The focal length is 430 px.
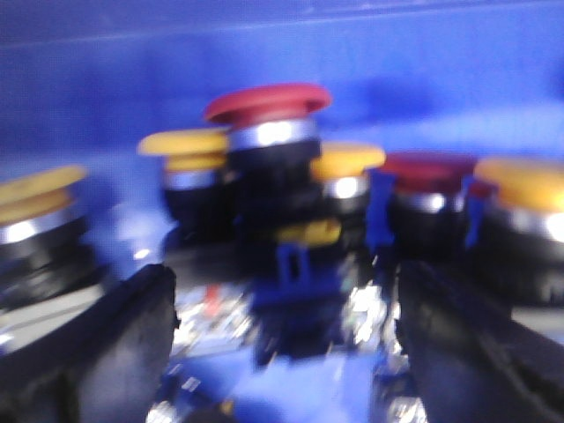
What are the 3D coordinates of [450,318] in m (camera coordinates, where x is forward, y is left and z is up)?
(0.088, -0.034, -0.025)

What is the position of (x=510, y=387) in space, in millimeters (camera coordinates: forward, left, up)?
(69, -36, -31)

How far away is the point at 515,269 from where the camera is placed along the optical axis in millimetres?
129

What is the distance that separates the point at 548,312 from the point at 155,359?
10.7 centimetres

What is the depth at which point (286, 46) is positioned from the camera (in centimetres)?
16.9

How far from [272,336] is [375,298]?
5.4cm

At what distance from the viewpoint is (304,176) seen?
0.121 meters

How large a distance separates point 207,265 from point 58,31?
9.9 centimetres

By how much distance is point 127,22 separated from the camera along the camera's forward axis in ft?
0.517

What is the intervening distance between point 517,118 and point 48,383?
0.188 metres

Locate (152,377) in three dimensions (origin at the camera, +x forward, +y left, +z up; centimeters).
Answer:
(10.0, 3.0, -4.3)

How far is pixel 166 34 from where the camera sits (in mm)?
162

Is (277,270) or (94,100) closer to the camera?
(277,270)

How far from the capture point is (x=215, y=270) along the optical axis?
0.482 feet

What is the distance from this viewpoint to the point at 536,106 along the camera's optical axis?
18.4cm

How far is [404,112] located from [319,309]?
98mm

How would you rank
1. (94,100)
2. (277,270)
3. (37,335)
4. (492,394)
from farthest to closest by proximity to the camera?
(94,100), (37,335), (277,270), (492,394)

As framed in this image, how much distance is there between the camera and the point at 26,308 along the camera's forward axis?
0.462 feet

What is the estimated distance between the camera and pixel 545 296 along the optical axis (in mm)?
125

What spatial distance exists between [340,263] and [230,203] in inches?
1.88

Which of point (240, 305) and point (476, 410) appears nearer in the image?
point (476, 410)

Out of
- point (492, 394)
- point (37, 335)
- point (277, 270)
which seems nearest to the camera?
point (492, 394)

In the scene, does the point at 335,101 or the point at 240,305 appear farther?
the point at 335,101
